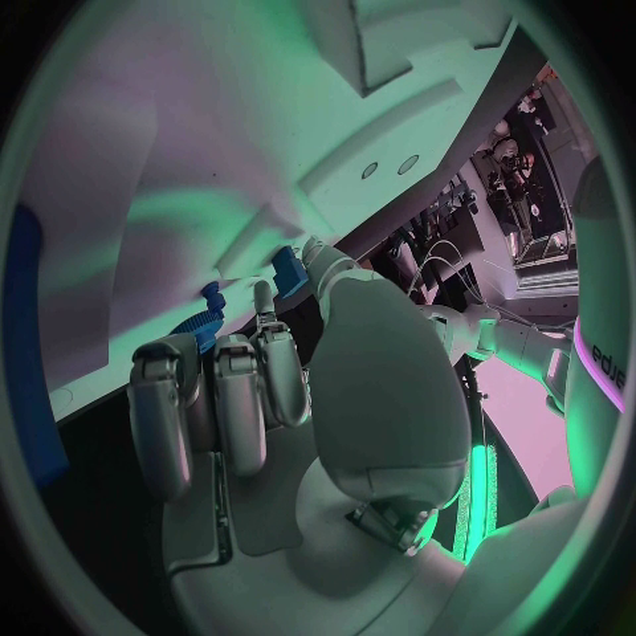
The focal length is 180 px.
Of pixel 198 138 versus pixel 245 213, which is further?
pixel 245 213

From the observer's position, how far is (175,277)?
0.08 metres

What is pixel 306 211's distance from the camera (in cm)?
11.3

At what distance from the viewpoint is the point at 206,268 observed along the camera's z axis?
9.6 centimetres

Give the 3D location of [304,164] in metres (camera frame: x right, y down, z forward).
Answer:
(-0.004, -0.060, 0.075)

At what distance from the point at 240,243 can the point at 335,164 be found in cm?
6.2

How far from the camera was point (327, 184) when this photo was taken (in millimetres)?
86

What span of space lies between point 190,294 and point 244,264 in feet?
0.14

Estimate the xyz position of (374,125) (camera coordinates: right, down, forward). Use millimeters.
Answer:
(31, -79, 68)

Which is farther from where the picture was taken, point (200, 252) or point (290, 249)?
point (290, 249)

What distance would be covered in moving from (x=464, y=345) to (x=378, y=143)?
0.37 m

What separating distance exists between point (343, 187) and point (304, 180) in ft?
0.09

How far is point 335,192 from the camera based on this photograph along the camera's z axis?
9.9 centimetres

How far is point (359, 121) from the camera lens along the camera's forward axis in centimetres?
6.4

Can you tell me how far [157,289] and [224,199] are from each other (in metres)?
0.06

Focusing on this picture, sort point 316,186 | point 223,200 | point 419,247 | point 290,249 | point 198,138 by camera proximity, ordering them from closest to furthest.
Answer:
1. point 198,138
2. point 223,200
3. point 316,186
4. point 290,249
5. point 419,247

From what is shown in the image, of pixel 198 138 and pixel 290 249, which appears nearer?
pixel 198 138

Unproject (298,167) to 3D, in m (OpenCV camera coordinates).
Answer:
(-0.007, -0.058, 0.075)

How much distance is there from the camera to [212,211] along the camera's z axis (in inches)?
2.52

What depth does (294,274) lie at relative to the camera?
0.392 feet

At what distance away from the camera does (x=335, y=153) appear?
0.08 m

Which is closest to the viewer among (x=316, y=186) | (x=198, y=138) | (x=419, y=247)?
(x=198, y=138)

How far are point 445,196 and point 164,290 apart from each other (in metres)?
1.45
